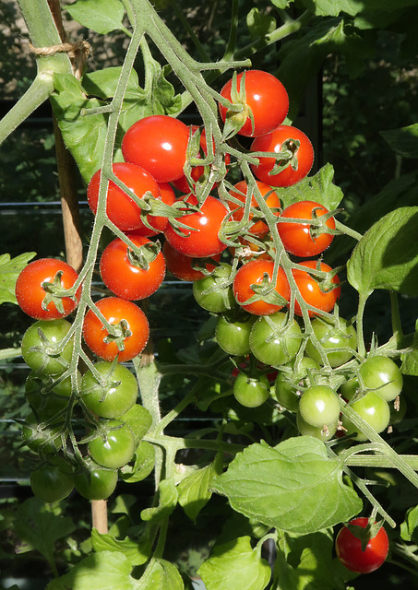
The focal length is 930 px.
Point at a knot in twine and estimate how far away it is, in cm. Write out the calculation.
Position in the image: (72, 53)
Edges: (29, 46), (87, 57)
Apparent size = √((87 - 29)² + (57 - 46)²) = 59 px
Actual size ≈ 2.8 cm
Distance from the camera = focal length · actual size / apparent size = 930 · 2.8 / 59 = 44.1 cm
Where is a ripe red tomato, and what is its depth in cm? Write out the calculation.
Position in the image: (122, 200)
Edges: (95, 172), (163, 228)
Apparent size = √((163 - 95)² + (228 - 172)²) = 88 px
Actual size ≈ 3.6 cm
Distance from the camera = focal length · actual size / apparent size = 930 · 3.6 / 88 = 38.0 cm
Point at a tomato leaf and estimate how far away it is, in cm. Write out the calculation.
Position in the image: (289, 486)
Edges: (215, 478), (359, 499)
Apparent size = √((359 - 215)² + (499 - 478)²) = 146 px
Actual size ≈ 6.1 cm
Distance from the camera = focal length · actual size / apparent size = 930 · 6.1 / 146 = 38.9 cm
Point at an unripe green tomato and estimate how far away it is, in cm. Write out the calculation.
Position in the image: (109, 390)
Edges: (80, 392), (137, 387)
Apparent size = √((137 - 80)² + (392 - 387)²) = 57 px
Actual size ≈ 2.5 cm
Distance from the camera = focal length · actual size / apparent size = 930 · 2.5 / 57 = 40.8 cm
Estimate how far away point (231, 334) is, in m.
0.431
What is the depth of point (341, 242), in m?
0.533
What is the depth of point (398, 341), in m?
0.440
